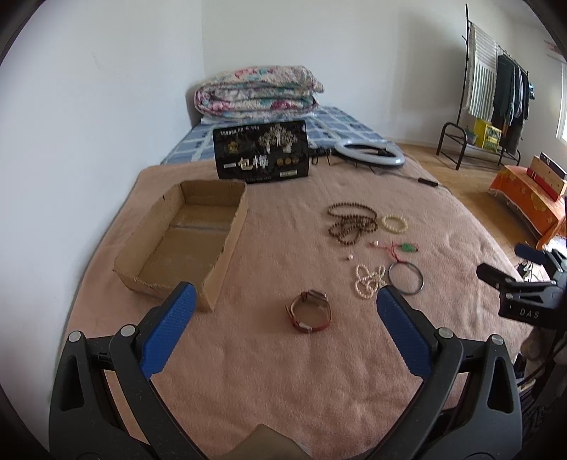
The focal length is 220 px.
> Longest side of the black printed bag — how long in cm? Format: JSON
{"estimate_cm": 23.9}
